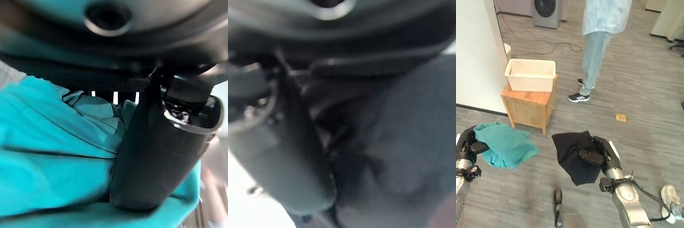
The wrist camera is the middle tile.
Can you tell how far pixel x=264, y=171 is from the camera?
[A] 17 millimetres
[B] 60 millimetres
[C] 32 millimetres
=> B
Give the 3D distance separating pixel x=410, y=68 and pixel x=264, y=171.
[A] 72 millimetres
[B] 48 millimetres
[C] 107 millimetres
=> A
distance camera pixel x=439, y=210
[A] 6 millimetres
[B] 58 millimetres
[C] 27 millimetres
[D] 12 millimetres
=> B
